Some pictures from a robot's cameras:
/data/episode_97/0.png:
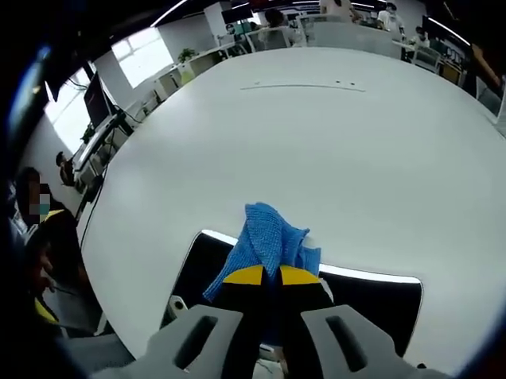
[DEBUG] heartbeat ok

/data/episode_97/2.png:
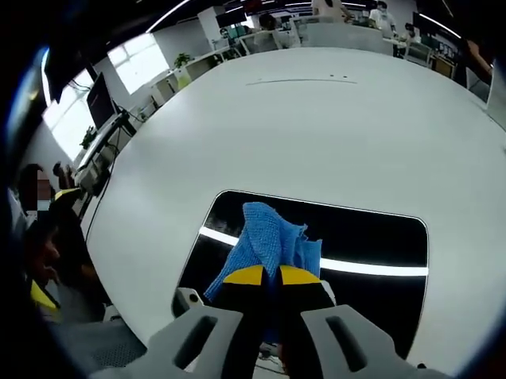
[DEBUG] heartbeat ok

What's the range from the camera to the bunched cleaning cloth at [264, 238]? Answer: It's roughly 11.1 cm from the lens.
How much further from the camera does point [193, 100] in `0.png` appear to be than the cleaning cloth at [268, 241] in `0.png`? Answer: Point [193, 100] in `0.png` is farther by 35.2 cm.
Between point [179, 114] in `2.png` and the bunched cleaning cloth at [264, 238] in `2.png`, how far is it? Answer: Roughly 48.8 cm in a straight line.
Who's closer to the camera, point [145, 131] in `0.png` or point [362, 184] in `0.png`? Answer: That's point [362, 184] in `0.png`.
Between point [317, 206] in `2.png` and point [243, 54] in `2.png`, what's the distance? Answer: I'd say 412.6 cm.
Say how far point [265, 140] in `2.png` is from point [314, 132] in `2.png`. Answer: Estimated: 7.3 cm.
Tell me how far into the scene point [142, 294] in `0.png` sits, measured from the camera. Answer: Somewhere near 14.7 cm.
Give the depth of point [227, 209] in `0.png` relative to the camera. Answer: About 18.3 cm from the camera.
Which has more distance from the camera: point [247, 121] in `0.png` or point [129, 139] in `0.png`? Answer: Point [129, 139] in `0.png` is deeper.
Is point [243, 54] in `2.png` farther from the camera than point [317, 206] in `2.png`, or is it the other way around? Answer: Probably point [243, 54] in `2.png`.
